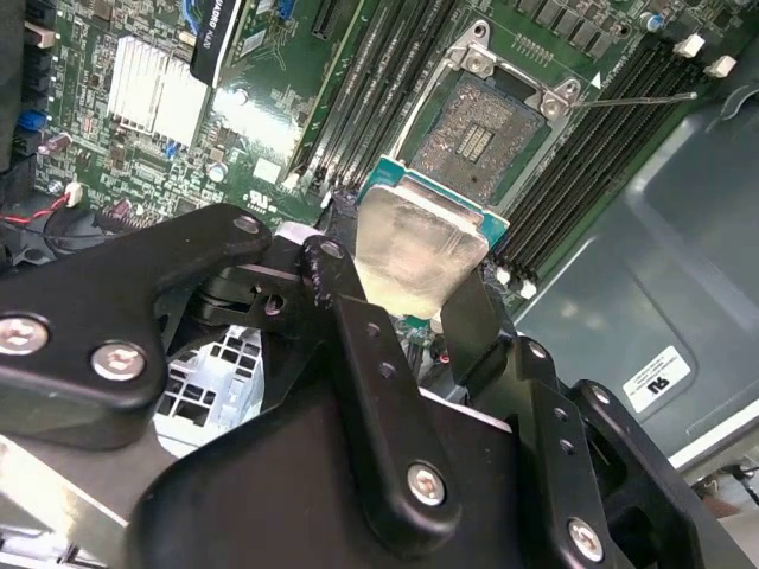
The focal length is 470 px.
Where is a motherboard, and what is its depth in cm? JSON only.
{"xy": [520, 109], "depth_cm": 24.2}
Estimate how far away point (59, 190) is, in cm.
27.5
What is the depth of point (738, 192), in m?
0.206
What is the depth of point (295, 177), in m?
0.250
